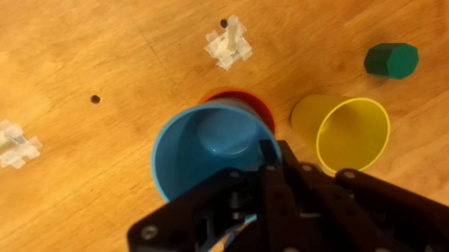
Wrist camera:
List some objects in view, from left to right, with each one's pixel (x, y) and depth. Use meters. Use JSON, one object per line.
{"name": "yellow cup", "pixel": [343, 132], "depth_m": 0.309}
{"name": "green octagonal block", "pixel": [395, 61], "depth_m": 0.283}

